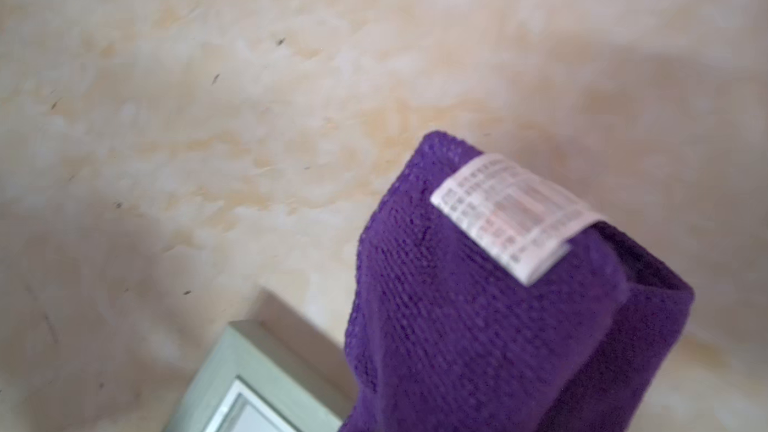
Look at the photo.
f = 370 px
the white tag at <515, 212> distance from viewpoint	70 millimeters
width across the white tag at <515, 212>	18 millimeters
